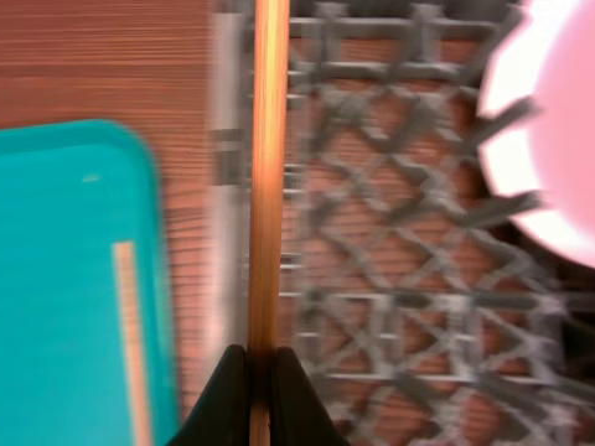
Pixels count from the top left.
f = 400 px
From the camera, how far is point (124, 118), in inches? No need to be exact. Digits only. 12
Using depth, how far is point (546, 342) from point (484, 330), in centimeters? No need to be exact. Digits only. 4
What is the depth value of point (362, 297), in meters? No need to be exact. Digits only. 0.28
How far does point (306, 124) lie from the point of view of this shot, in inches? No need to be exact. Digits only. 12
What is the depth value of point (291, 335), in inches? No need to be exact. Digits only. 11
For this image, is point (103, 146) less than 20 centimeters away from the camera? no
